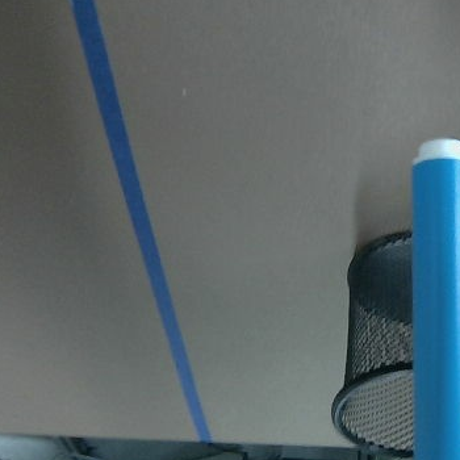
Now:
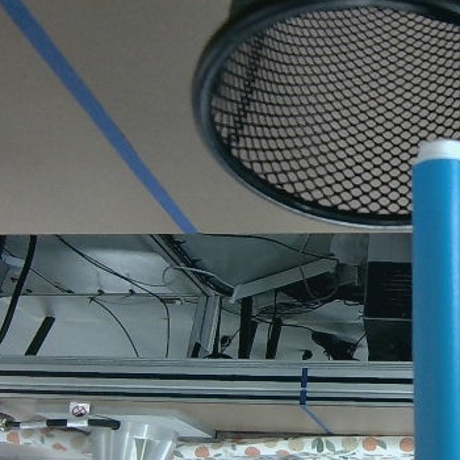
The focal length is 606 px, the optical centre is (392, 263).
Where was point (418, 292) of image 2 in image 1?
moved
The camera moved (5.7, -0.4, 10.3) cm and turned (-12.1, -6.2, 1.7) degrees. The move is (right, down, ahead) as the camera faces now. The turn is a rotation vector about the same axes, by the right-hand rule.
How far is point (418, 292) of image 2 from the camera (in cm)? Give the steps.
In image 1: it moved, so can't triangulate
Depth by eye ≈ 11.9 cm
